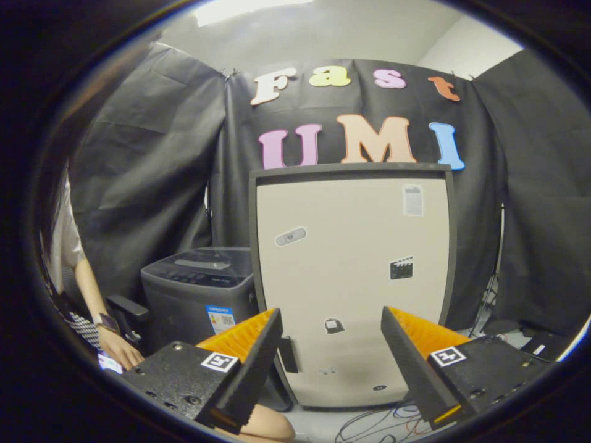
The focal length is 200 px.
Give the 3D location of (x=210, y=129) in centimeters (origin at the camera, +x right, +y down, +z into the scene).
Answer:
(-45.0, -52.4, 85.3)

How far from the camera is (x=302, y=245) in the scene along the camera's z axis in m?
0.31

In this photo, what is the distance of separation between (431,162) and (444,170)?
1.957 ft

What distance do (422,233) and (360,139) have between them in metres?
0.64

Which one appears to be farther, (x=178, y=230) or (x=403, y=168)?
(x=178, y=230)

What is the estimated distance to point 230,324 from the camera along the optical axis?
0.36 meters

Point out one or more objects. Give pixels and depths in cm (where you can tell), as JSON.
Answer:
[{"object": "washing machine", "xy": [196, 289], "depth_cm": 38.1}, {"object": "forearm", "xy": [92, 292]}, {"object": "tall pale panel", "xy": [353, 277], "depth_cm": 29.4}]

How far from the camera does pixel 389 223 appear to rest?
0.908 feet

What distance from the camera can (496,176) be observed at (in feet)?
1.92

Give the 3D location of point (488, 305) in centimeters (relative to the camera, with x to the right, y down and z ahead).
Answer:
(98.3, 50.7, 59.3)

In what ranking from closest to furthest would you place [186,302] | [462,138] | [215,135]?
[186,302] → [462,138] → [215,135]

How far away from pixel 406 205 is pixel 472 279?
80.7cm

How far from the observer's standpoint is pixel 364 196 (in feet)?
0.92

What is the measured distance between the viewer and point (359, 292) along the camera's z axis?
11.48 inches

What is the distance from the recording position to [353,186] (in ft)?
0.93

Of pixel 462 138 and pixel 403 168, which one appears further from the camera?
pixel 462 138

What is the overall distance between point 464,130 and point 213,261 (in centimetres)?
123.0

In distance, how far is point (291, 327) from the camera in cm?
31.4
